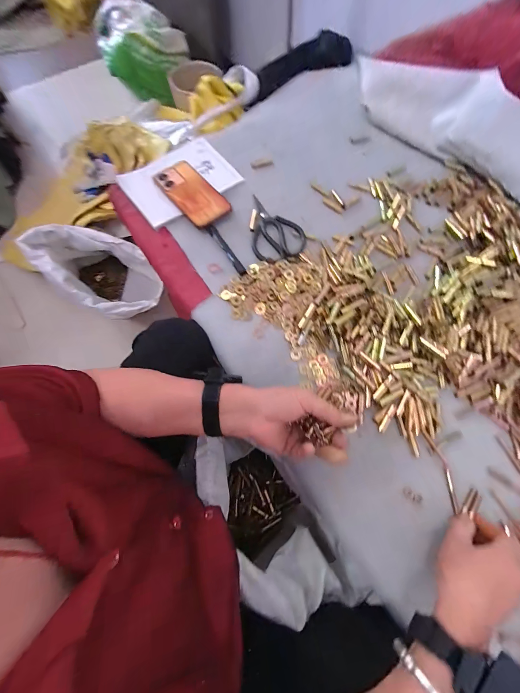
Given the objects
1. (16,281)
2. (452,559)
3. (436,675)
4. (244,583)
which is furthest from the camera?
(16,281)

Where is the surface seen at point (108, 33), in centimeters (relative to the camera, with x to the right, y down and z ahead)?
(-44.4, -91.8, 82.2)

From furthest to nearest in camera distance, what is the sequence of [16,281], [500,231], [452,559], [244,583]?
[16,281], [500,231], [244,583], [452,559]

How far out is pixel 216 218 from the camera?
48.0 centimetres

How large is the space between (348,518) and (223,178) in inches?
24.12

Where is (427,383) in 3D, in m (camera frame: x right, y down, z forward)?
(0.256, 0.057, 0.408)

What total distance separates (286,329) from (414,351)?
19.8 centimetres

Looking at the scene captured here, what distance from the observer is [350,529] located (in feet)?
1.299

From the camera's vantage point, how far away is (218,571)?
322 mm

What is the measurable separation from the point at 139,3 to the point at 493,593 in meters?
1.392

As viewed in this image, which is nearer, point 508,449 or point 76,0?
point 508,449

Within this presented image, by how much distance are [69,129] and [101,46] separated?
31.5 centimetres

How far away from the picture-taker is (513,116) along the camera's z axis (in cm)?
46.6

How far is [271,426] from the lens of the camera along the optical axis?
32.3 centimetres

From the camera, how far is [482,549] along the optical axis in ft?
0.939

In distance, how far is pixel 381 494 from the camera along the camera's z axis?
379 mm

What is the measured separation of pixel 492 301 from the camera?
0.430 metres

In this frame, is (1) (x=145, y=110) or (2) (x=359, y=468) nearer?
(2) (x=359, y=468)

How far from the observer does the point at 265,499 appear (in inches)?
22.21

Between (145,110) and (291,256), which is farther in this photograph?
(145,110)

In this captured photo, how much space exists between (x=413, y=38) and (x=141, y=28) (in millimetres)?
726

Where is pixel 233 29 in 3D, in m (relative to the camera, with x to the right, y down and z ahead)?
(-0.095, -1.168, 1.025)

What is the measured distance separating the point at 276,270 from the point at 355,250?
153 mm
